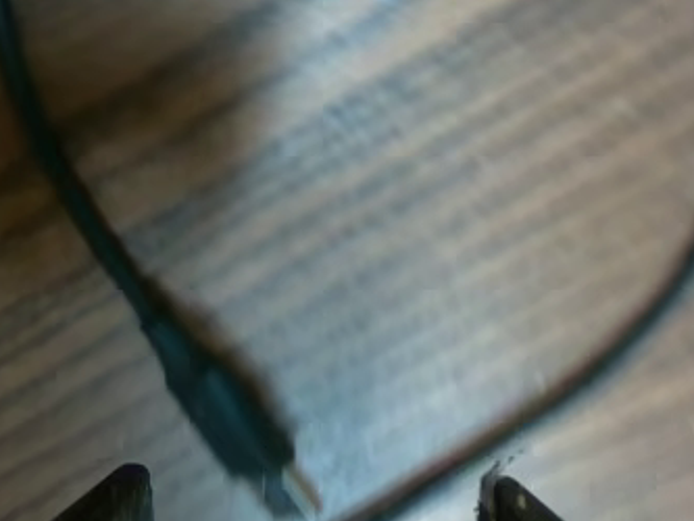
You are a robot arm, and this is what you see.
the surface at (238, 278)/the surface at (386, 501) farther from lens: The surface at (386, 501)
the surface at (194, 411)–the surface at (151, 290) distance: 1.1 in
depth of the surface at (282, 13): 4.4 in
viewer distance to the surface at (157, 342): 4.9 in
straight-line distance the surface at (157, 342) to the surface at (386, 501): 2.5 in
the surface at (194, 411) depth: 5.2 in
